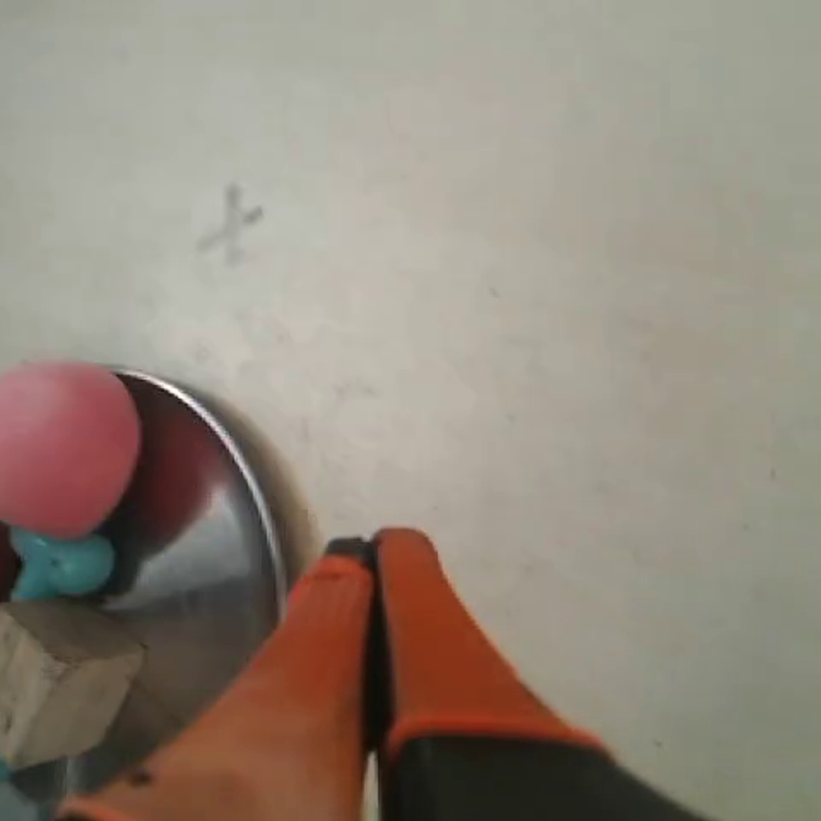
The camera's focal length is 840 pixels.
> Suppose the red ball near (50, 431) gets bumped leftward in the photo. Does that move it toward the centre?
no
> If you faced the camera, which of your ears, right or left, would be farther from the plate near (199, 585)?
left
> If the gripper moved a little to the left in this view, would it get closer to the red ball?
yes
